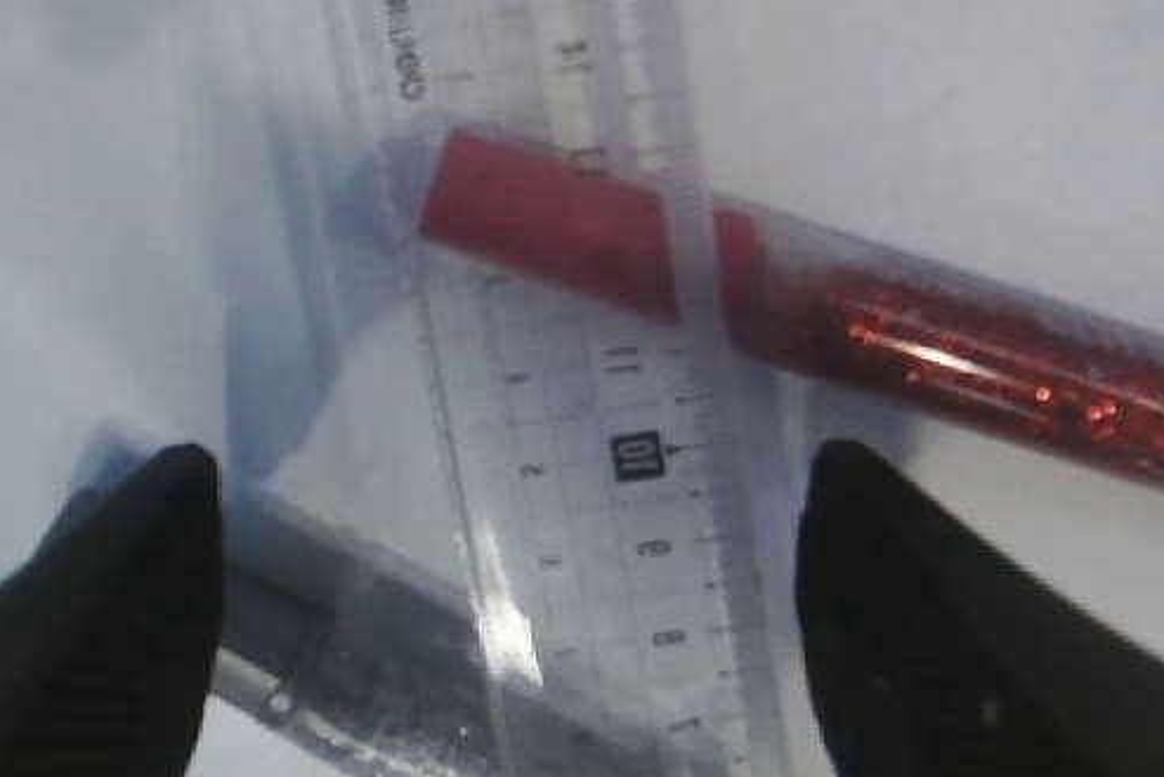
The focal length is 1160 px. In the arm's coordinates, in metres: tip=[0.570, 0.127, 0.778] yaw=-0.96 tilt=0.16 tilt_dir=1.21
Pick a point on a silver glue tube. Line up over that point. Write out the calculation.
Silver glue tube: pixel (371, 693)
Spot straight below the gripper: (513, 497)
Error right in the image ≈ -0.015 m
Error up in the image ≈ -0.022 m
Image right, in the arm's axes = (cos(yaw), sin(yaw)) = (cos(-0.96), sin(-0.96)) = (0.574, -0.819)
Image up, in the arm's axes = (-sin(yaw), cos(yaw)) = (0.819, 0.574)
Move = error right × image right + error up × image up = -0.015 × (0.574, -0.819) + (-0.022) × (0.819, 0.574) = (-0.027, 0.000) m
Goal = tip + move = (0.570, 0.127) + (-0.027, 0.000) = (0.543, 0.127) m
Length of the move = √((-0.027)² + 0.000²) = 0.027 m
Lined up to begin with (within 0.02 m)? 0.027 ≥ 0.02, so no
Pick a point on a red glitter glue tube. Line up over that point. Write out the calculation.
Red glitter glue tube: pixel (865, 329)
Spot straight below the gripper: (513, 497)
Error right in the image ≈ 0.035 m
Error up in the image ≈ 0.021 m
Image right, in the arm's axes = (cos(yaw), sin(yaw)) = (cos(-0.96), sin(-0.96)) = (0.574, -0.819)
Image up, in the arm's axes = (-sin(yaw), cos(yaw)) = (0.819, 0.574)
Move = error right × image right + error up × image up = 0.035 × (0.574, -0.819) + 0.021 × (0.819, 0.574) = (0.037, -0.017) m
Goal = tip + move = (0.570, 0.127) + (0.037, -0.017) = (0.607, 0.110) m
Length of the move = √(0.037² + (-0.017)²) = 0.041 m
Lined up to begin with (within 0.02 m)? 0.041 ≥ 0.02, so no
